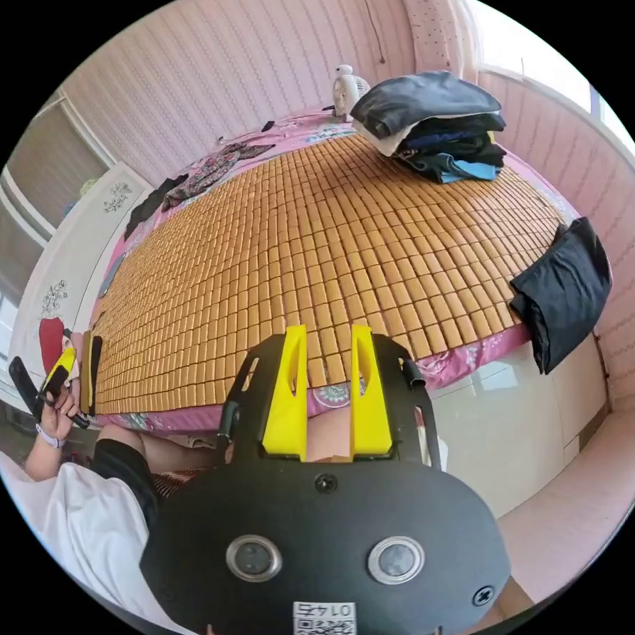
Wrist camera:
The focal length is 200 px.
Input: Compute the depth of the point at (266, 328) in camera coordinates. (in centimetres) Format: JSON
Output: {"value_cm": 28.8}
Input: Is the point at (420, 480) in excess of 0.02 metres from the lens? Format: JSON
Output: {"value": true}
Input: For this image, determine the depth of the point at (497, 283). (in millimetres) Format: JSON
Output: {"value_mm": 212}
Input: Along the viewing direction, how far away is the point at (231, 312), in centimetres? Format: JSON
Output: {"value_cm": 32.6}
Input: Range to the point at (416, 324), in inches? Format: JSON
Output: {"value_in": 9.1}
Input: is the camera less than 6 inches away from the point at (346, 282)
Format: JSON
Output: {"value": false}
